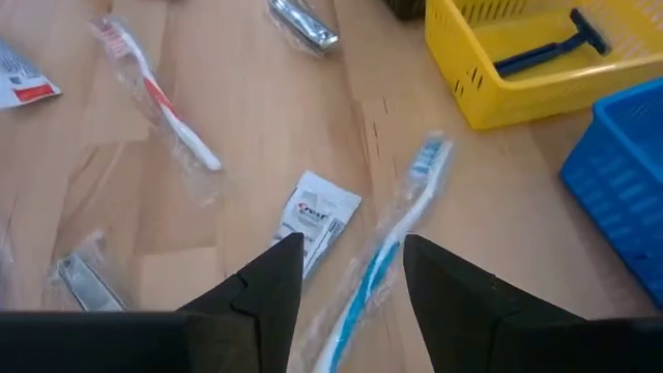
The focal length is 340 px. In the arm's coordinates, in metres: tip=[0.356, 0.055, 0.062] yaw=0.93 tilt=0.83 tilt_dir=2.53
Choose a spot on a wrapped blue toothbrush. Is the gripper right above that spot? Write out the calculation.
Wrapped blue toothbrush: pixel (385, 254)
Going straight down, the gripper lands at: (353, 290)
Gap right in the picture ≈ 0.018 m
Gap up in the picture ≈ 0.019 m
Picture right, in the arm's axes = (cos(yaw), sin(yaw)) = (cos(0.93), sin(0.93)) = (0.598, 0.802)
Picture up, in the arm's axes = (-sin(yaw), cos(yaw)) = (-0.802, 0.598)
Move = gap right · picture right + gap up · picture up = 0.018 · (0.598, 0.802) + 0.019 · (-0.802, 0.598) = (-0.004, 0.026) m
New position = tip + move = (0.356, 0.055) + (-0.004, 0.026) = (0.352, 0.081) m
Distance to move = √((-0.004)² + 0.026²) = 0.026 m
Lined up (within 0.02 m)? 0.026 ≥ 0.02, so no
